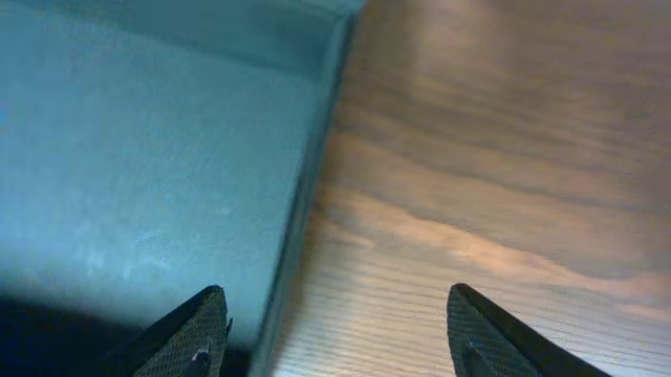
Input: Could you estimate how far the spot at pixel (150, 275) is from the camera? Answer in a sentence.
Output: The distance between the lens and the spot at pixel (150, 275) is 169 millimetres.
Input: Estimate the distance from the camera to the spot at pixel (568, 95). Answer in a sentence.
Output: In camera coordinates, the spot at pixel (568, 95) has a depth of 171 millimetres.
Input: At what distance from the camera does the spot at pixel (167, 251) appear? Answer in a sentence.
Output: The range from the camera to the spot at pixel (167, 251) is 168 millimetres.
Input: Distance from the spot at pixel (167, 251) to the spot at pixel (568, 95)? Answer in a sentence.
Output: The real-world distance between the spot at pixel (568, 95) and the spot at pixel (167, 251) is approximately 217 millimetres.
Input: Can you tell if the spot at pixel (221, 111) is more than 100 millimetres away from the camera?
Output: Yes
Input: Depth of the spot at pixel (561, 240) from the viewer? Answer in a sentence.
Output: The photo places the spot at pixel (561, 240) at a depth of 178 millimetres.
